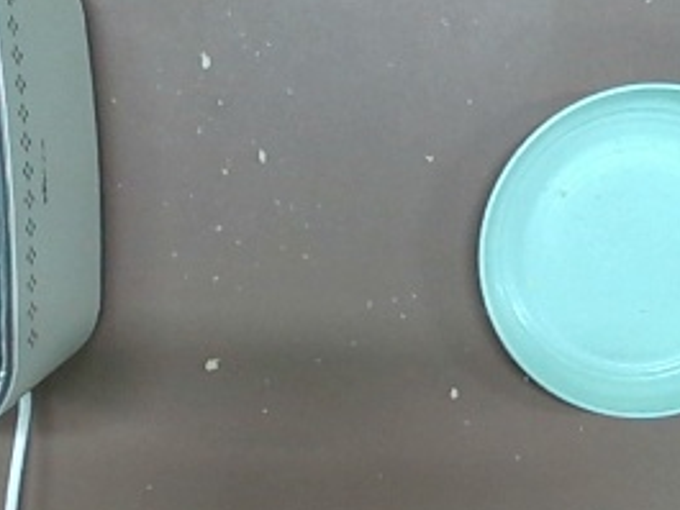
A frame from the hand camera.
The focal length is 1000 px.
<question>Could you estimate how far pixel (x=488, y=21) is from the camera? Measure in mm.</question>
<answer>588</answer>
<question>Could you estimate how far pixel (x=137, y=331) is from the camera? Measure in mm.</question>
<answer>615</answer>
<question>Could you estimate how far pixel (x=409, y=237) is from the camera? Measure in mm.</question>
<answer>606</answer>
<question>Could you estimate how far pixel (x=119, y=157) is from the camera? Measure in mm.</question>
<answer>601</answer>
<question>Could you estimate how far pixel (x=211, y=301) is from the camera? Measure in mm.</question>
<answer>612</answer>
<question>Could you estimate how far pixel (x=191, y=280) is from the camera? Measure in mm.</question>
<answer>611</answer>
